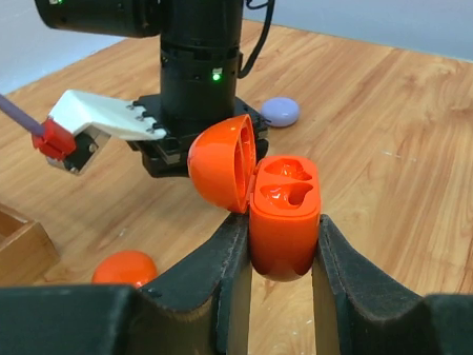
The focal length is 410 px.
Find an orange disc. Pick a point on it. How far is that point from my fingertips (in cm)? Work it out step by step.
Where the fingertips would meet: at (283, 219), depth ≈ 14.9 cm
Orange disc: at (127, 267), depth ≈ 32.0 cm
Ahead = object depth - fingertip depth = 32.0 - 14.9 = 17.1 cm
Right of the fingertips ≈ -12.3 cm
Down from the fingertips ≈ 5.9 cm
Total distance = sqrt(ahead^2 + right^2 + down^2) = sqrt(17.1^2 + (-12.3)^2 + 5.9^2) = 21.9 cm
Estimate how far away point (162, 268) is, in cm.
34.5
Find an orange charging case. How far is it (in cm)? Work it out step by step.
Pixel: (280, 190)
Edge pixels: (216, 124), (314, 255)
Size in the image = sqrt((314 - 216)^2 + (255 - 124)^2) = 164 px
Real size ≈ 4.9 cm
Depth = focal length * real size / size in the image = 410 * 4.9 / 164 = 12.3 cm
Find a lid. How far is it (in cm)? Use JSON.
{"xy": [221, 158], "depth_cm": 11.3}
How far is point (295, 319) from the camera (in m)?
0.306
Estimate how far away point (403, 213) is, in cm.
39.0
